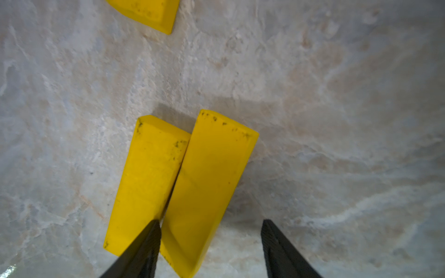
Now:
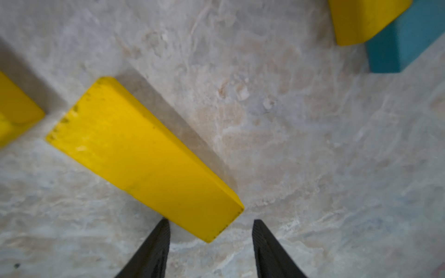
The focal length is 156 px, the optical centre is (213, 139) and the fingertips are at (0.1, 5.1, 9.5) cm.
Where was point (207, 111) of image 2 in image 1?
[299, 69]
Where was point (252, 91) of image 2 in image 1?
[341, 20]
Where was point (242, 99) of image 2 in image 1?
[332, 36]
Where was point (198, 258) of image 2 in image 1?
[358, 233]
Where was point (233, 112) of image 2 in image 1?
[328, 53]
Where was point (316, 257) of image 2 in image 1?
out of view
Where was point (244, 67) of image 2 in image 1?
[318, 4]
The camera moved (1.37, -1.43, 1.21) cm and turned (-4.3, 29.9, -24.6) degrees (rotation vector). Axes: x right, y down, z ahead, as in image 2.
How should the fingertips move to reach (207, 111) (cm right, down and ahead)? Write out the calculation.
Match in image 1: (299, 69)
Lens distortion: small, but non-square pixels can throw off triangulation
Depth ≈ 8.1 cm
Right of the camera = (x - centre x) · depth / focal length = (207 - 213) · 8.1 / 156 = -0.3 cm
Down from the camera = (y - centre y) · depth / focal length = (111 - 139) · 8.1 / 156 = -1.5 cm
Offset = (right, down, depth) - fingertips = (-0.3, -1.5, 8.1) - (0.1, 5.1, 9.5) = (-0.4, -6.6, -1.4) cm
If I closed now, would that point be between the fingertips? no
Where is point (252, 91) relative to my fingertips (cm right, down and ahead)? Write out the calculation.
Match in image 1: (341, 20)
Lens distortion: small, but non-square pixels can throw off triangulation
Depth ≈ 8.4 cm
Right of the camera ≈ 2.1 cm
Down from the camera ≈ -2.4 cm
Offset = (right, down, depth) - fingertips = (2.1, -2.4, 8.4) - (0.1, 5.1, 9.5) = (2.0, -7.5, -1.1) cm
If I closed now, would that point be between the fingertips? no
